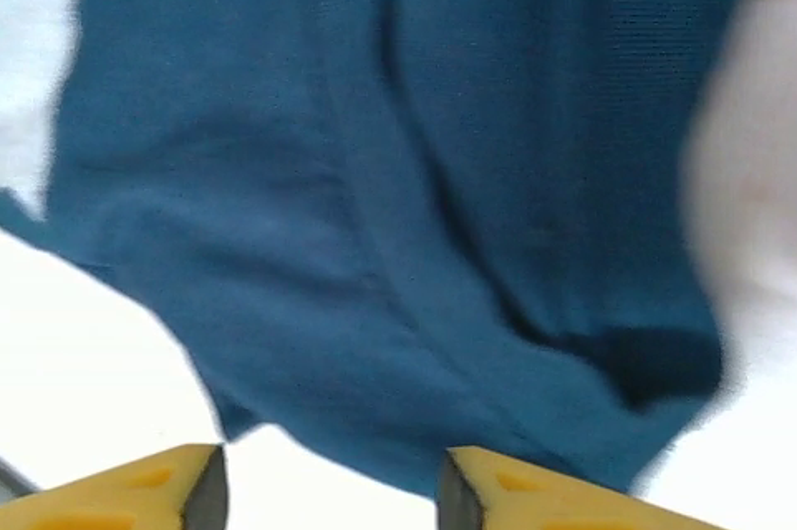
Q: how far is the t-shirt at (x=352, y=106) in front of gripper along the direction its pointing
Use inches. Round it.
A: Close to 3 in.
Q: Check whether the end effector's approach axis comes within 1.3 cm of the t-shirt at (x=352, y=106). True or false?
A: False
